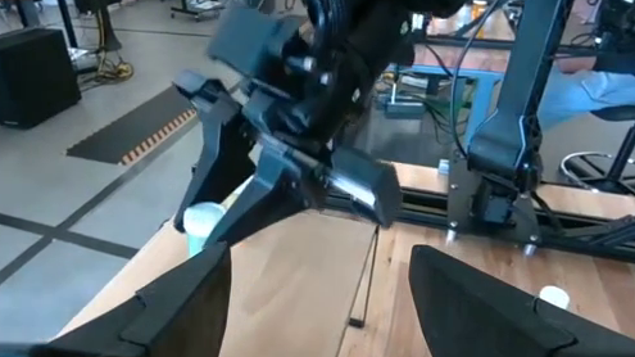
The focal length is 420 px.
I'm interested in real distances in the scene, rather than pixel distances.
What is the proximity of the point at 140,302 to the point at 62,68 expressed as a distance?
12.027ft

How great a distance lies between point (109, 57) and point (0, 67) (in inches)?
58.29

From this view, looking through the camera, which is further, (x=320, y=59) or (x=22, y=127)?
(x=22, y=127)

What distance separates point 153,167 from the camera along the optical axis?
240.6 cm

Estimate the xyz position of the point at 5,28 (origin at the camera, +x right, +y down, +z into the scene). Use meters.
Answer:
(-2.441, -1.173, 3.110)

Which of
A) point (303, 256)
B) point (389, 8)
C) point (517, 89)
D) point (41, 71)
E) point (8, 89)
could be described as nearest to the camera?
point (389, 8)

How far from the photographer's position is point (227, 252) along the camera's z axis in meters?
0.102

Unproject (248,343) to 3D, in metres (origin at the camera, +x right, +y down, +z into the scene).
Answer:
(-0.049, 0.117, 0.287)

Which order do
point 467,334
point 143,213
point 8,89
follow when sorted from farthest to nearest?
point 8,89
point 143,213
point 467,334

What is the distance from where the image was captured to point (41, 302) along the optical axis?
151.3 centimetres

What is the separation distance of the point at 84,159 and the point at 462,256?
250.4cm

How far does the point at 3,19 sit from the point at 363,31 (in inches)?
153.19

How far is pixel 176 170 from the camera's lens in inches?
93.79

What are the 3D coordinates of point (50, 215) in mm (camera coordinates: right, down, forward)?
(-1341, 183, 1988)

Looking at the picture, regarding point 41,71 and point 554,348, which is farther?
point 41,71

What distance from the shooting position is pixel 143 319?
6.3 cm

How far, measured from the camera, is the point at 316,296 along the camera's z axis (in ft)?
1.072

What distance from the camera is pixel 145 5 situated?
19.569 ft

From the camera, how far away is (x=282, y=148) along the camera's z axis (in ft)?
0.817

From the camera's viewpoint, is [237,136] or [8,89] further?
[8,89]

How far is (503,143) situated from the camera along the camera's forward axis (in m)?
0.577

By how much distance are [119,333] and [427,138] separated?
8.366ft

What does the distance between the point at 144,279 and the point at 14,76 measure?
3164mm
